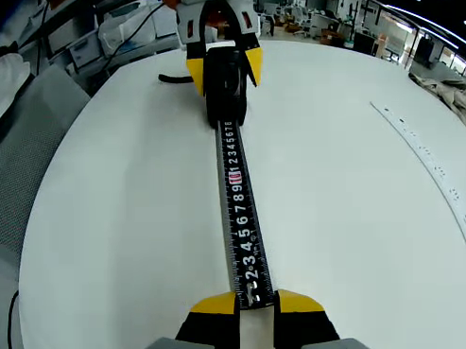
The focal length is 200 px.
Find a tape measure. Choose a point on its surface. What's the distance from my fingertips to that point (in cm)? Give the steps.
Where the fingertips would meet: pixel (264, 289), depth ≈ 12.5 cm
Tape measure: pixel (253, 290), depth ≈ 11.5 cm
Ahead = object depth - fingertip depth = 11.5 - 12.5 = -1.0 cm
Right of the fingertips ≈ -0.7 cm
Down from the fingertips ≈ -0.4 cm
Total distance = √(ahead² + right² + down²) = √((-1.0)² + (-0.7)² + (-0.4)²) = 1.3 cm
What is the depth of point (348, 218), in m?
0.163
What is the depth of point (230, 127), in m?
0.202
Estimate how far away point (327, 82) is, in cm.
32.1
